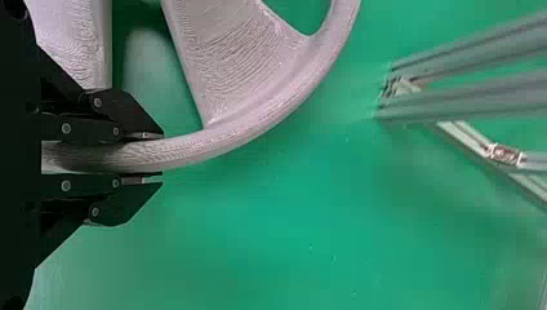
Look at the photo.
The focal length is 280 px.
Input: Point <487, 200> to point <40, 280>, how far?
A. 23.4 cm
B. 44.5 cm
Output: B
Input: Tell me which of point <40, 280> and point <487, 200> is more distant from the lens.
A. point <487, 200>
B. point <40, 280>
Output: A
Input: How do point <472, 253> and point <338, 208> compare, which is closer to the camera?
A. point <338, 208>
B. point <472, 253>
Output: A
Input: Give the depth of point <419, 43> relative to the camera.
A. 28.5 cm
B. 88.6 cm
C. 50.3 cm
D. 16.2 cm
Output: A
